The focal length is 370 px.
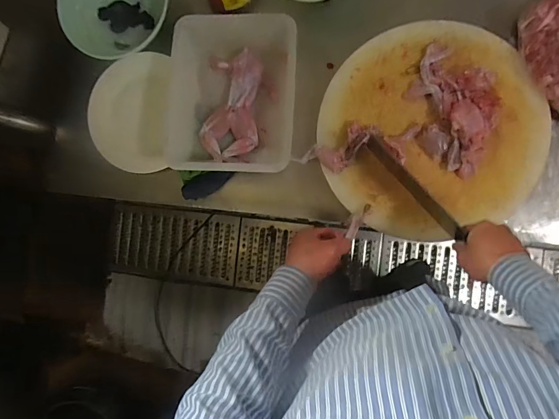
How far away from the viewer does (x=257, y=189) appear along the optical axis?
74.7 centimetres

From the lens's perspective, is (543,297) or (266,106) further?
(266,106)

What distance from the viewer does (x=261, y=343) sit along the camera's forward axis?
0.432 m

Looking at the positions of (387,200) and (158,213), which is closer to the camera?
(387,200)

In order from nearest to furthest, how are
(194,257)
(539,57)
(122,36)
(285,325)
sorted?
(285,325) < (539,57) < (122,36) < (194,257)

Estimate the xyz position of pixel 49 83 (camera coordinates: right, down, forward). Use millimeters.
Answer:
(-693, -381, 1113)

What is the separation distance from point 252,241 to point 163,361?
63.9cm

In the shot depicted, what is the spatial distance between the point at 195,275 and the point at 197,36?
1.056 meters

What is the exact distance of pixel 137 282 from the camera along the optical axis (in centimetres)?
158.2

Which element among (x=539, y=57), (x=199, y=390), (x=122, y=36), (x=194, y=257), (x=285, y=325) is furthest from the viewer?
(x=194, y=257)

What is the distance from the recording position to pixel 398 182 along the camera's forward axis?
657 millimetres

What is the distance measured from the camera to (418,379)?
29.3cm

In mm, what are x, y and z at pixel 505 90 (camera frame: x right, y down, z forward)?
(382, -202, 620)

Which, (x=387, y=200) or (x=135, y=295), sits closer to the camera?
(x=387, y=200)

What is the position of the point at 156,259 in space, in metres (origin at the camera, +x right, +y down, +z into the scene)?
(-0.531, 0.214, 1.577)

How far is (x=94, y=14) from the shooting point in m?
0.749

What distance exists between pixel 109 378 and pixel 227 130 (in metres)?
1.409

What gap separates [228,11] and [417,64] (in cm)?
37.3

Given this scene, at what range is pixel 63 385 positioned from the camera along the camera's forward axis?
4.874 feet

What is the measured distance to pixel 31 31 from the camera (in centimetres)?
104.0

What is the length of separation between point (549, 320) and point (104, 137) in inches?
31.36

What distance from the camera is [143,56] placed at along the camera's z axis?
28.88 inches

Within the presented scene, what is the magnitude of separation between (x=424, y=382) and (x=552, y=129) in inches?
21.92
